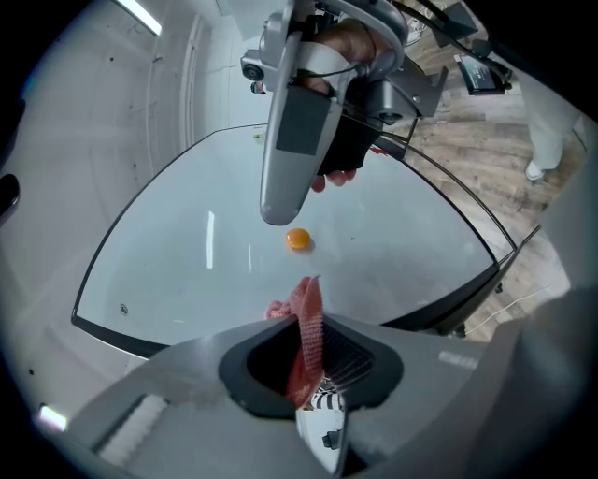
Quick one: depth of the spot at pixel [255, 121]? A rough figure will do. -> Its depth is about 1.89 m.
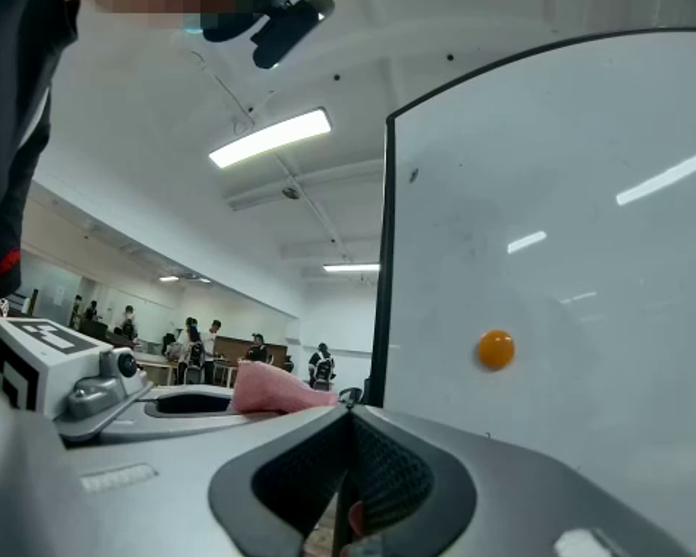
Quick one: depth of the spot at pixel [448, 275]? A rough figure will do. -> Its depth is about 0.23 m.
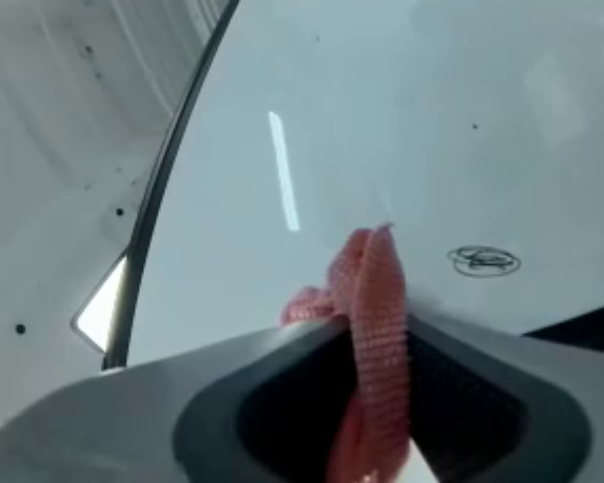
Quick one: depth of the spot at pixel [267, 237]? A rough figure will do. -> Its depth is about 0.22 m.
